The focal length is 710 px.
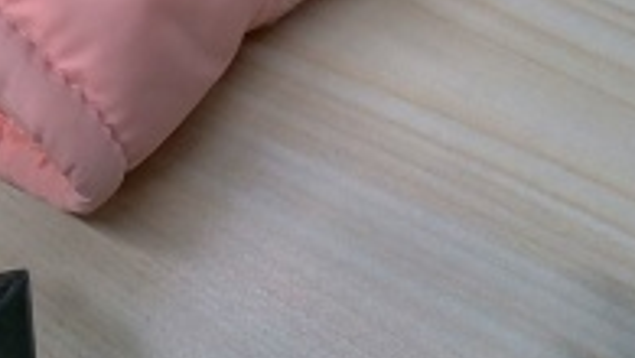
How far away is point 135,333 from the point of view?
0.341ft

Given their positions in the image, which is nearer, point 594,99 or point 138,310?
point 138,310

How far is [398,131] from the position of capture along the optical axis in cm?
12.9

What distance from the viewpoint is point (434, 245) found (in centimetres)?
11.6

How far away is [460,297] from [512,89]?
1.76 inches

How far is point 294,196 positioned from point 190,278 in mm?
23

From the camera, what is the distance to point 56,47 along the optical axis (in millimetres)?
90

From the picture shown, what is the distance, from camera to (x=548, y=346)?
108 mm

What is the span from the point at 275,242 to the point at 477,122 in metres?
0.044

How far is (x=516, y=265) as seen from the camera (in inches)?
4.54

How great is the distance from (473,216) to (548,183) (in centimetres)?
1.5

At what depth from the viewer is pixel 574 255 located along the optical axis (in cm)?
11.7

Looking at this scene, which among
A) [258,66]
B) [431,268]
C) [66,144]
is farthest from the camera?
[258,66]

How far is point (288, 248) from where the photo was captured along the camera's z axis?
114 mm

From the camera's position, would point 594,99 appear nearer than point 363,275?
No

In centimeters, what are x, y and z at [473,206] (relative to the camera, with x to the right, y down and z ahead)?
(2.6, 0.5, 12.1)

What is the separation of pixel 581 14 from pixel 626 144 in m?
0.032

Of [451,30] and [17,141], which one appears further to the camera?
[451,30]

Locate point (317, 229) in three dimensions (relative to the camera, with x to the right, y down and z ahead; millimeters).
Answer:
(0, 8, 116)

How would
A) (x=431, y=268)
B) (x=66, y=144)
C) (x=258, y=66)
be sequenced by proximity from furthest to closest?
(x=258, y=66) > (x=431, y=268) > (x=66, y=144)

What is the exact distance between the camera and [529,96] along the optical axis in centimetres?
13.5

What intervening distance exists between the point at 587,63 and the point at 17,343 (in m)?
0.114

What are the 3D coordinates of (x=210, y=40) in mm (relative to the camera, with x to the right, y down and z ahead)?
(-16, -21, 109)
